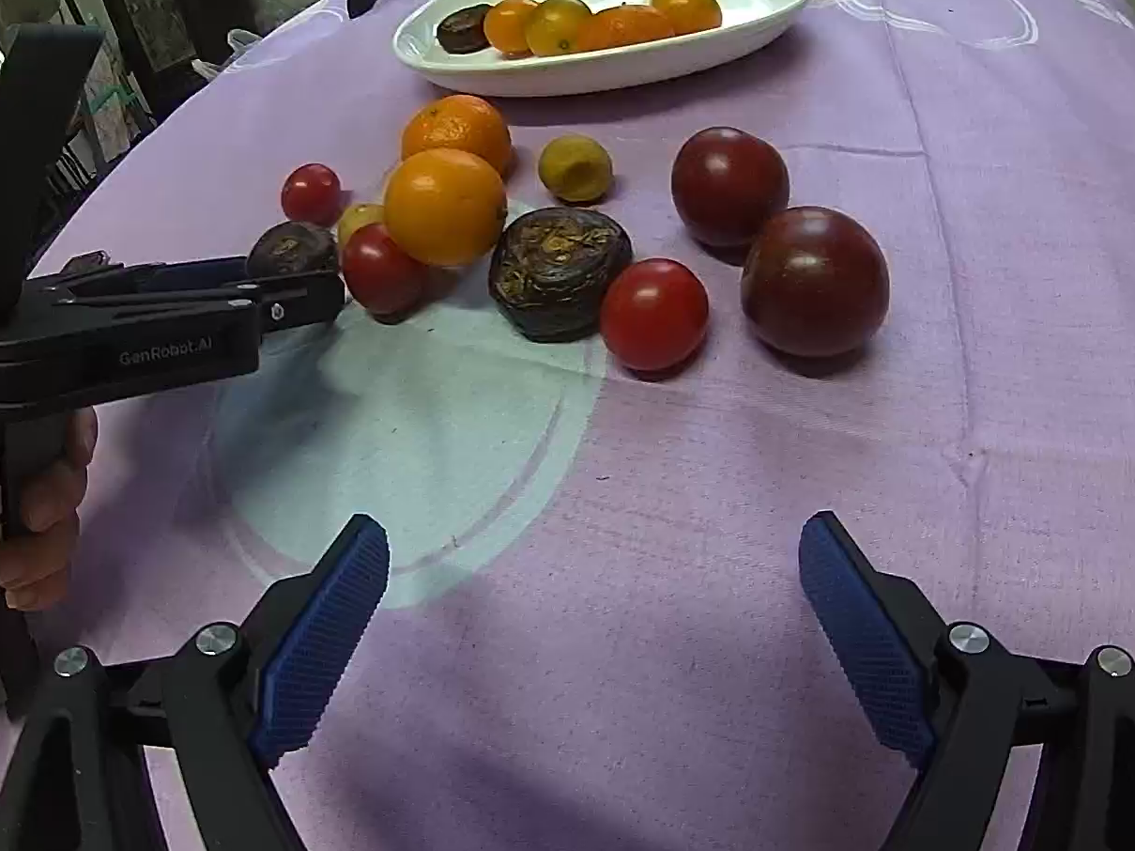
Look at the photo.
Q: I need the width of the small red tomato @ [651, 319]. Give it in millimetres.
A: Looks like 30 mm.
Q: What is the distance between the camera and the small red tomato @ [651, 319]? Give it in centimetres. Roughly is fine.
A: 15 cm, roughly.
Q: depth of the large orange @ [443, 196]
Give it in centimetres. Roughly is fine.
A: About 16 cm from the camera.
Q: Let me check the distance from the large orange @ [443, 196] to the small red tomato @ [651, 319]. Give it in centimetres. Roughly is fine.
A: The distance is about 7 cm.
